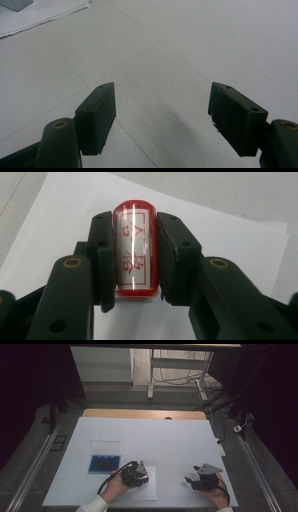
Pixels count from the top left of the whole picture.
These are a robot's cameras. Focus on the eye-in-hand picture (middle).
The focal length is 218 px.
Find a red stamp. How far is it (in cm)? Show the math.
Pixel: (134, 252)
Endpoints: (133, 200), (137, 297)
Size in the image = √((137 - 133)² + (297 - 200)²) = 97 px
Real size ≈ 4.8 cm
Distance from the camera = focal length × real size / size in the image = 218 × 4.8 / 97 = 10.8 cm
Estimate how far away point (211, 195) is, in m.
0.146
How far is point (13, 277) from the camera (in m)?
0.135
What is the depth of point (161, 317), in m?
0.127
